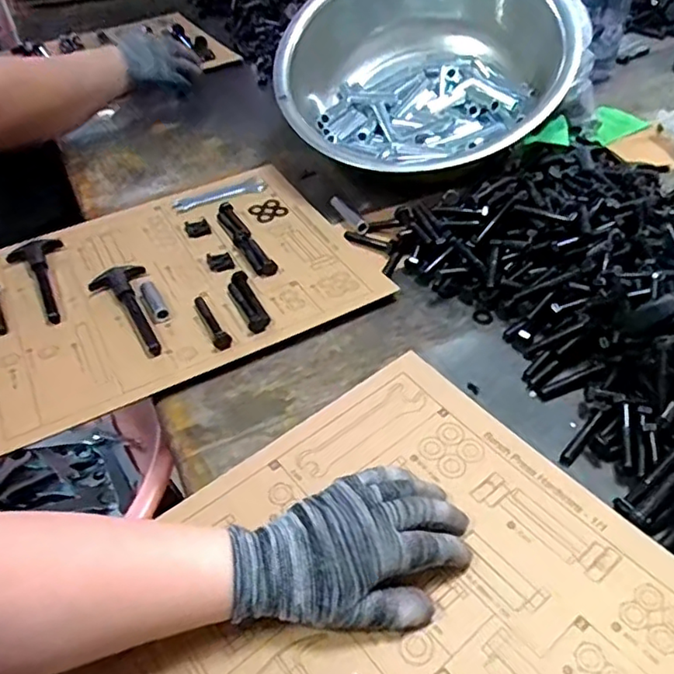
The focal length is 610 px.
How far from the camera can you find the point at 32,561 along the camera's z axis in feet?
1.032

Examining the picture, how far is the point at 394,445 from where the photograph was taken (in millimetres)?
471

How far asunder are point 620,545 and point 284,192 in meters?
0.539

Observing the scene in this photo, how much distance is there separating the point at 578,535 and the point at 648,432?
0.105 meters

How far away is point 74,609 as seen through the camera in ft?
1.049

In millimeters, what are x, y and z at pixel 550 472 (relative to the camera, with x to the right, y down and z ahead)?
(157, 99, 449)

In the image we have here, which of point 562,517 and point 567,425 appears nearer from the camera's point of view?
point 562,517

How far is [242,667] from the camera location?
35.9 cm

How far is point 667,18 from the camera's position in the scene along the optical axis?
1.102 m

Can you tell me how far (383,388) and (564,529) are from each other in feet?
0.561

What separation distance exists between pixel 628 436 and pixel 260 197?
49.2cm

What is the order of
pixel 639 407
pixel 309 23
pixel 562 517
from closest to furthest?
pixel 562 517 < pixel 639 407 < pixel 309 23

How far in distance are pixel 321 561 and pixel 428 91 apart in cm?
64.8

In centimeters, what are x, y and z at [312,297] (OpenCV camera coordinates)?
(-2.4, -3.9, 60.9)

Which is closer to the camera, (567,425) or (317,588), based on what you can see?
(317,588)

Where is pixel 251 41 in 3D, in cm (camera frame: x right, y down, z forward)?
(-16.1, -56.0, 116.0)

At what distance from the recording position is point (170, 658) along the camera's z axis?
0.365m

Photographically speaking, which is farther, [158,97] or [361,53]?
[158,97]

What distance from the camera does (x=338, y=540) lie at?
0.362 m

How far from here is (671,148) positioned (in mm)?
817

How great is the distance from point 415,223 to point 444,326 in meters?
0.137

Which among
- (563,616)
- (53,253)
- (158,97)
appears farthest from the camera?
(158,97)

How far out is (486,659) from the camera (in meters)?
0.360
